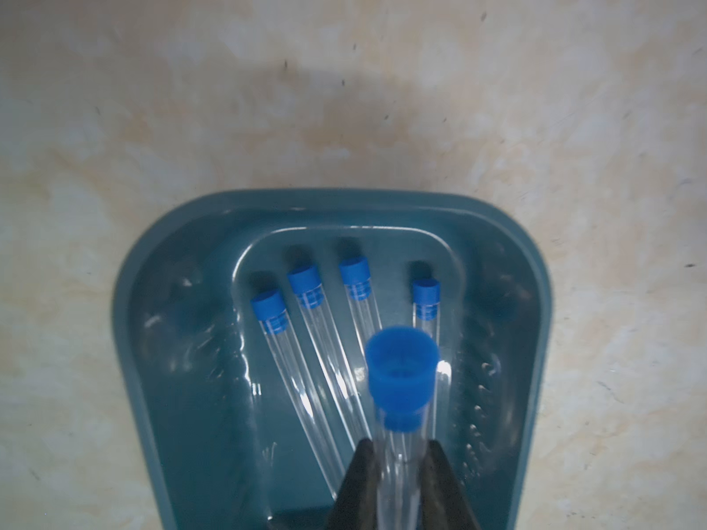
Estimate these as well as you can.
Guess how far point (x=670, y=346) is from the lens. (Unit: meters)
~0.190 meters
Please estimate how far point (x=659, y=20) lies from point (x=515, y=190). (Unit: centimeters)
~10.7 centimeters
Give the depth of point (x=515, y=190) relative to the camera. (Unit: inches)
~6.4 inches
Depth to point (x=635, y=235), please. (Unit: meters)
~0.169 meters
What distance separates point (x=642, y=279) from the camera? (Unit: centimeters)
~17.7 centimeters
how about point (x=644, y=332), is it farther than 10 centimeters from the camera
yes
